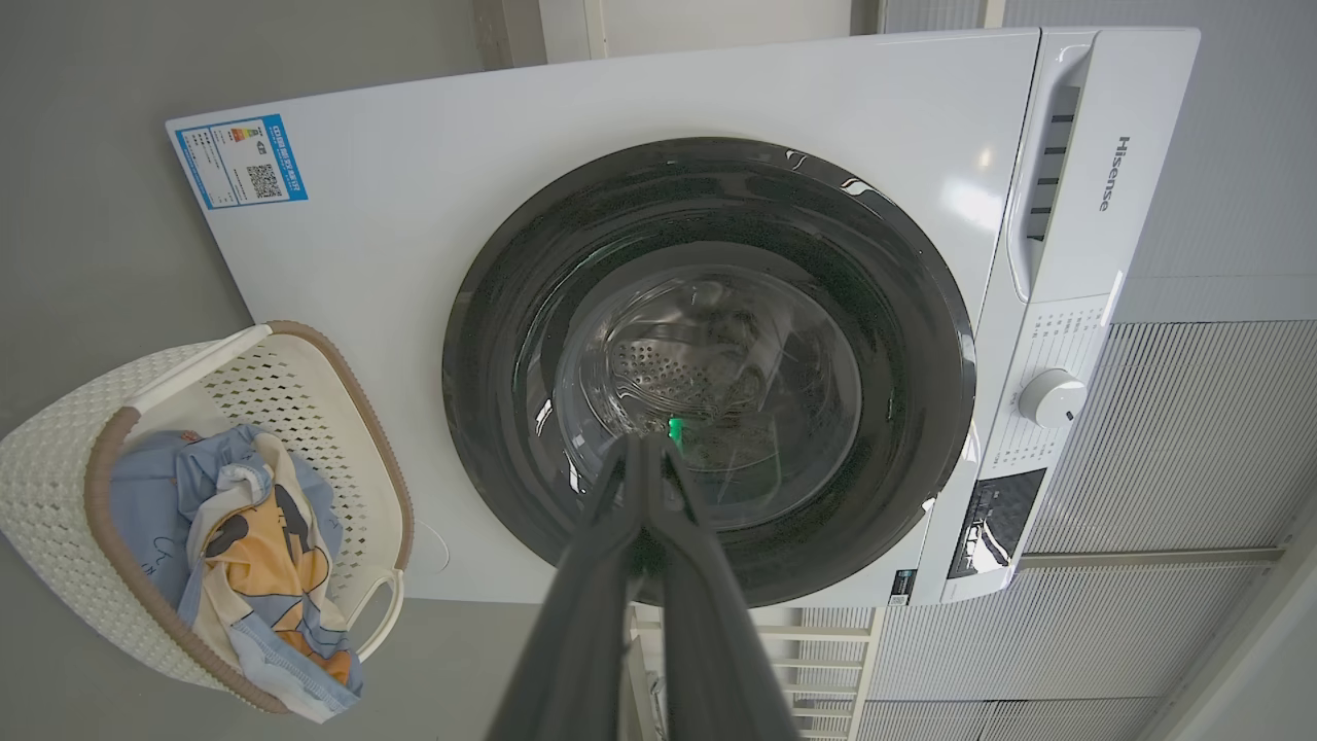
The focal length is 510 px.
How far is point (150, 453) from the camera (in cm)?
38.7
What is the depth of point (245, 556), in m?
0.39
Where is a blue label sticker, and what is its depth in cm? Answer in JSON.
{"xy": [244, 171], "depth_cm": 41.1}
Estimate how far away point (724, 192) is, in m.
0.37
